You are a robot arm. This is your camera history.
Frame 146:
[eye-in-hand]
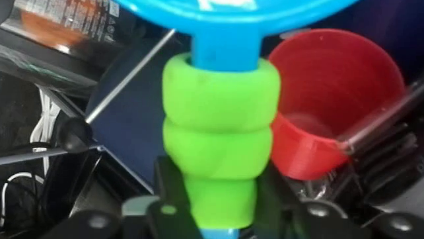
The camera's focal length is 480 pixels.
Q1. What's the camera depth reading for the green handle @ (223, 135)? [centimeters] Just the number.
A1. 15.3

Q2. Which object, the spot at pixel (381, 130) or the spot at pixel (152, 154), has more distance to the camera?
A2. spot at pixel (152, 154)

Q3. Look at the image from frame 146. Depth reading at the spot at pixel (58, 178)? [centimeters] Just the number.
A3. 60.8

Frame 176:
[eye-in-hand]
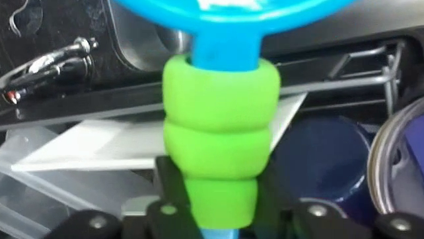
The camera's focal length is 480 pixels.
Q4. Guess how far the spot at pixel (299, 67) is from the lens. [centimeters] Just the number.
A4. 37.9

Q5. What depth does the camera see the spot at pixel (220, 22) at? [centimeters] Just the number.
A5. 14.4

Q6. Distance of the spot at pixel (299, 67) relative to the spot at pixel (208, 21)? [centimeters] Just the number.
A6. 24.5

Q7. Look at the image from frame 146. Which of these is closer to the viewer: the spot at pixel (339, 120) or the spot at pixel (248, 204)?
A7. spot at pixel (248, 204)

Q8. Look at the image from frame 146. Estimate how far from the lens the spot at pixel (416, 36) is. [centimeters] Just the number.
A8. 30.9

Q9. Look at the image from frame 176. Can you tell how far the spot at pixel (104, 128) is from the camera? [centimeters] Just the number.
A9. 38.3

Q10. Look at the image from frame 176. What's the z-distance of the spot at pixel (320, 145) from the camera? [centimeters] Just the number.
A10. 32.2

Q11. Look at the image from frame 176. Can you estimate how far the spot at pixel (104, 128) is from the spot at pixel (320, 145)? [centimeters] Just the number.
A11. 16.6

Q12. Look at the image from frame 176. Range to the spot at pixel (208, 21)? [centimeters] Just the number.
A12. 14.3

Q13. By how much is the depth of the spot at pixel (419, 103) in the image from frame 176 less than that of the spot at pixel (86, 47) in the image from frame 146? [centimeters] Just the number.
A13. 10.0

